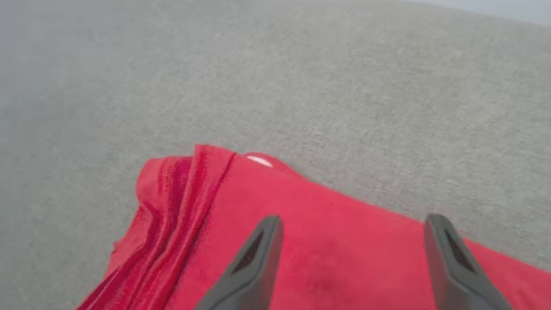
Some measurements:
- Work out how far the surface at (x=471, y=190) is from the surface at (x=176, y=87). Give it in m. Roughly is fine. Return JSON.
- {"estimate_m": 0.25}
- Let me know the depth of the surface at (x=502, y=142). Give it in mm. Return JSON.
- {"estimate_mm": 207}
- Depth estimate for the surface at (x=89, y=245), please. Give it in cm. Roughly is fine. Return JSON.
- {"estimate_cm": 25}
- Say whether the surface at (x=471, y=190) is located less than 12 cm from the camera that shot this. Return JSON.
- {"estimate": false}
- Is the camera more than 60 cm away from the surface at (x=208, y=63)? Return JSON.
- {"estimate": false}
